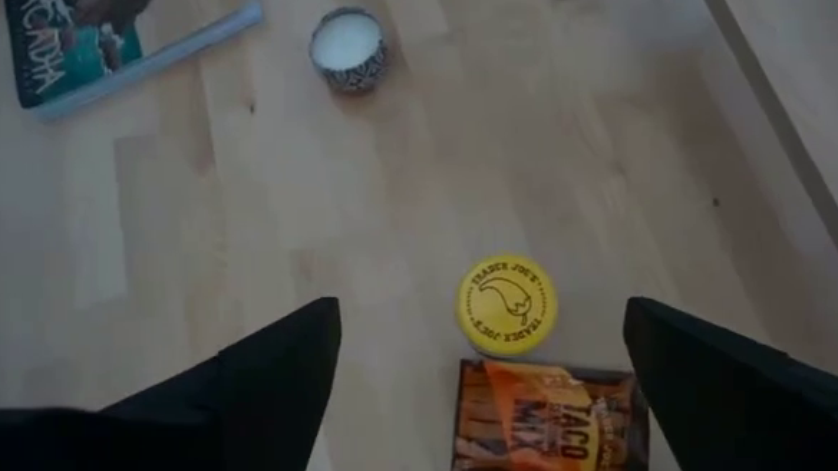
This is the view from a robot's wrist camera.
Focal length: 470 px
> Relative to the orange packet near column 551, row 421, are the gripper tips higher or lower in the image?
higher
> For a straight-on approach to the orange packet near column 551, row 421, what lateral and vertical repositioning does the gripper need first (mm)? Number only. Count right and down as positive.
[60, 157]
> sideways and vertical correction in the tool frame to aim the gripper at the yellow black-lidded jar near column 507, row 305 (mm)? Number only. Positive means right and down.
[21, 52]
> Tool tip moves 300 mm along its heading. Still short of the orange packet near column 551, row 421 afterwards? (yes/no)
no
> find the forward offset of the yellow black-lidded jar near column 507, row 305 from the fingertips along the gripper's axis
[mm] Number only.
99
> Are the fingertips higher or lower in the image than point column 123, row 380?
higher
